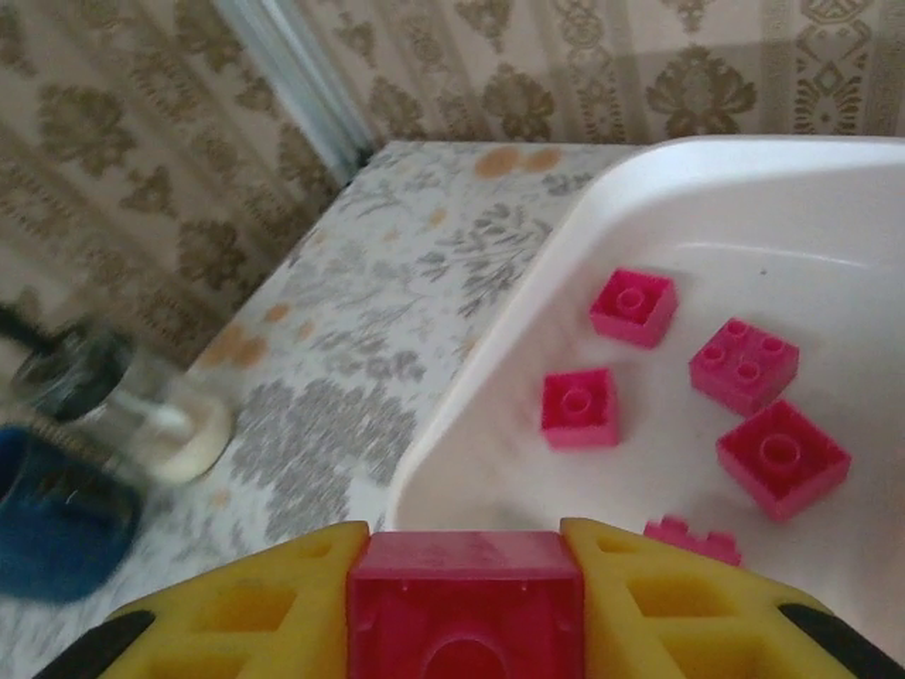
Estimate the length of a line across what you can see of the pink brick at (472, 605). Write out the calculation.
Actual size ≈ 3.0 cm
Opposite edges: (348, 605), (583, 605)
Apparent size = 583 - 348 = 235 px
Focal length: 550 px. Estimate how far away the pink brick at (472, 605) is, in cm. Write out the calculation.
Depth = focal length · actual size / apparent size = 550 · 3.0 / 235 = 7.0 cm
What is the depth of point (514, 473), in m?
0.260
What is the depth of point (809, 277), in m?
0.262
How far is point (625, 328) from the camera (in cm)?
26.8
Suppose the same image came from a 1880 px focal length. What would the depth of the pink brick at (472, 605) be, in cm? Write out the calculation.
Depth = focal length · actual size / apparent size = 1880 · 3.0 / 235 = 24.0 cm
